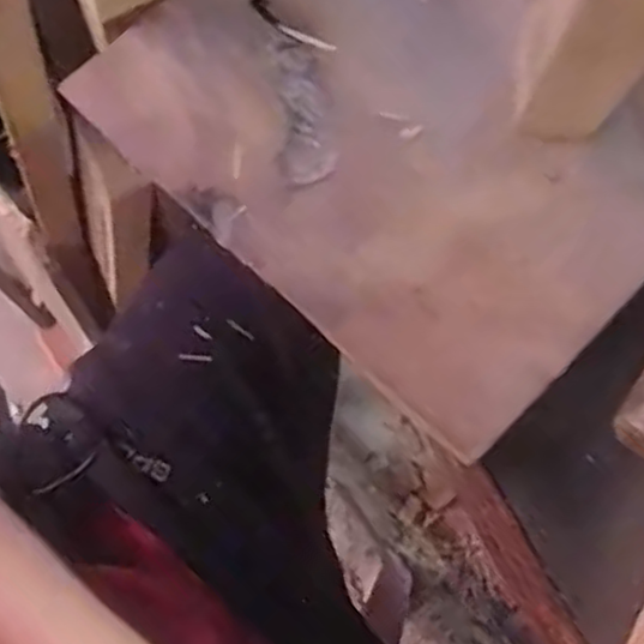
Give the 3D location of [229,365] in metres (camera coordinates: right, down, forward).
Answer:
(-0.059, 0.027, 0.535)

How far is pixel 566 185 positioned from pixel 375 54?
9.8 cm

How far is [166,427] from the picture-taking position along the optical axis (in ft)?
1.73

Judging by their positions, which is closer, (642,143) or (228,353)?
(642,143)

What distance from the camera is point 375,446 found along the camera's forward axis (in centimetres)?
105.2

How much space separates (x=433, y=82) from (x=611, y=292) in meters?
0.11

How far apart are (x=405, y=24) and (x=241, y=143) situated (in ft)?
0.29

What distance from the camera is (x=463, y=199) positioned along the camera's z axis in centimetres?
33.5

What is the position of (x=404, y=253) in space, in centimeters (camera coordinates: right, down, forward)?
(3.4, -2.8, 33.5)

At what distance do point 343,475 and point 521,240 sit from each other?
760 mm

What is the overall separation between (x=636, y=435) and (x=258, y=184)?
181 mm

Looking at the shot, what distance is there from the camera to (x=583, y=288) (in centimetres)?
32.8

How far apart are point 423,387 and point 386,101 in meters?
0.12

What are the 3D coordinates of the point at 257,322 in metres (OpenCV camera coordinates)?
(-0.042, -0.001, 0.537)

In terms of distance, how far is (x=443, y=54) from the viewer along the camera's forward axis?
0.34 meters

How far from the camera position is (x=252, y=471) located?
0.52m

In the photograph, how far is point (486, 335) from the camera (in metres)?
0.33

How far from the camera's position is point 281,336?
20.96 inches

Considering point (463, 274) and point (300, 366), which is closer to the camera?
point (463, 274)

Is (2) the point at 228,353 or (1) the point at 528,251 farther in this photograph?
(2) the point at 228,353

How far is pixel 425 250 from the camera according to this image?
0.34 meters
